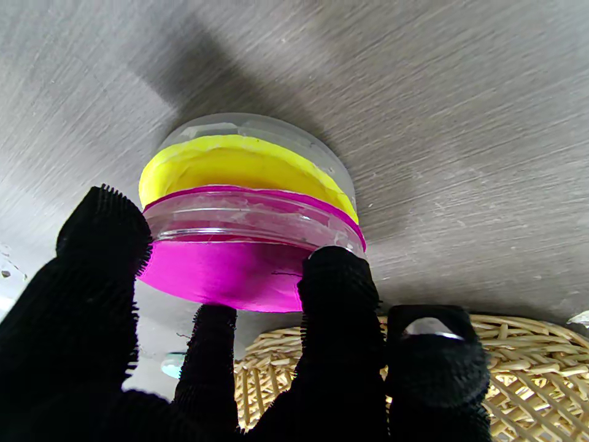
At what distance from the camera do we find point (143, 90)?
116 mm

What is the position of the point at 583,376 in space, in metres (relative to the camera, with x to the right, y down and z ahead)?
(0.142, 0.076, 0.168)

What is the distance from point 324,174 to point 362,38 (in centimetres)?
4.0

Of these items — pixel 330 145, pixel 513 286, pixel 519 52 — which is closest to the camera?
pixel 519 52

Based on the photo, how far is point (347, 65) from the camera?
10.1cm

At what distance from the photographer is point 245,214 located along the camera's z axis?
93mm

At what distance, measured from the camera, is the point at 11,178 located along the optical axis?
0.17 metres

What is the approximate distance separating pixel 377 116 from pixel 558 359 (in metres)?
0.17

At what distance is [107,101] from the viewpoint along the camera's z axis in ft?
0.40

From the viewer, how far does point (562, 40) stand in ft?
0.29

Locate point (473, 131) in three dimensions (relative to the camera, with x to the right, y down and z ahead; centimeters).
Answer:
(5.7, -2.8, 11.2)

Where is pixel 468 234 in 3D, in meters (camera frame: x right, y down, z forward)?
(0.076, 0.006, 0.152)

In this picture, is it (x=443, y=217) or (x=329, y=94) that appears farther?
(x=443, y=217)

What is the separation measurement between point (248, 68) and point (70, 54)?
2.39 inches

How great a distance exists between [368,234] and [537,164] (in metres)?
0.07

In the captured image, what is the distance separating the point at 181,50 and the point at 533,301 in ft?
0.69

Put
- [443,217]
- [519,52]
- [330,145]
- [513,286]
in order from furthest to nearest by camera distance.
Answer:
[513,286], [443,217], [330,145], [519,52]

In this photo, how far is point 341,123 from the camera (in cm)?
11.6

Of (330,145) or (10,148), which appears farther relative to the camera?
(10,148)

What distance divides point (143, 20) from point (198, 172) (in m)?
0.05

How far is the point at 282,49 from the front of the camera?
0.325ft

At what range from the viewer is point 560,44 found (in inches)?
3.50

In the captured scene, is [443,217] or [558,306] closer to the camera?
[443,217]
